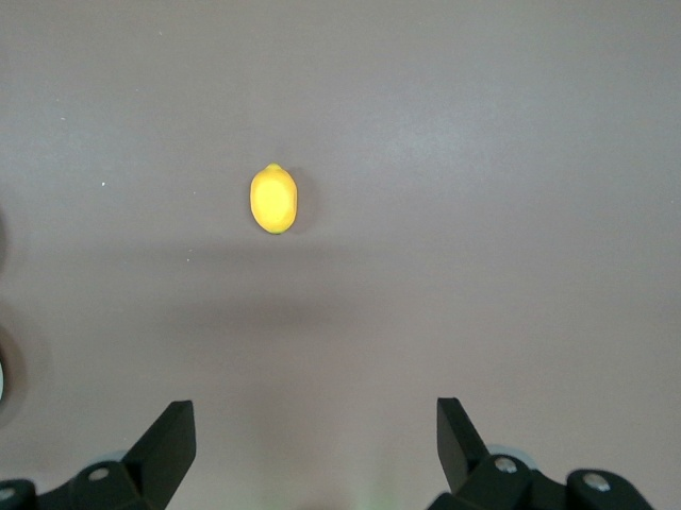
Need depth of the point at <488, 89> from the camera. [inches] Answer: 21.4 inches
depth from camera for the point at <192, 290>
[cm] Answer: 60.7 centimeters
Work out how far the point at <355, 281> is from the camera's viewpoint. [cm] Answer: 59.6 centimeters
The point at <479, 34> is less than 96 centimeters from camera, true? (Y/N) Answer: Y
